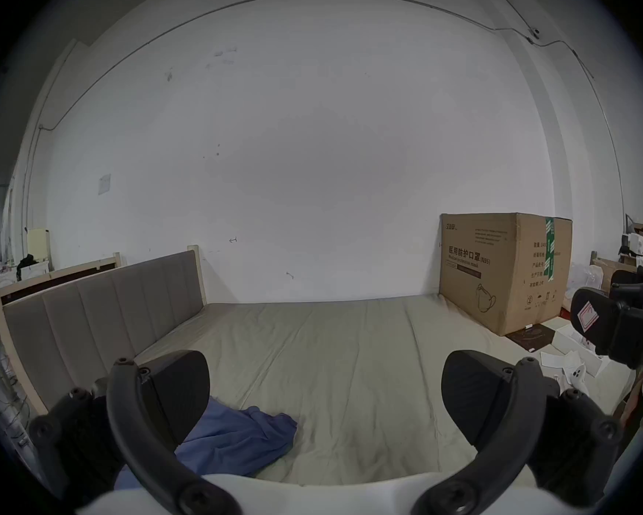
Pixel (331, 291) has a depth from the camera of 1197 millimeters.
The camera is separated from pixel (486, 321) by 709 millimeters.
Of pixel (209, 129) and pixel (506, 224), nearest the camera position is pixel (506, 224).
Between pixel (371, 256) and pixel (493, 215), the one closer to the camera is pixel (493, 215).
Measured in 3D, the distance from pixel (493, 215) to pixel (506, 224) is 92 millimeters.
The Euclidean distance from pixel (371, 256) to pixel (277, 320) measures 613 millimeters.
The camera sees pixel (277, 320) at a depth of 969 millimeters.
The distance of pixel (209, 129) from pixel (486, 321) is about 1861 millimeters.
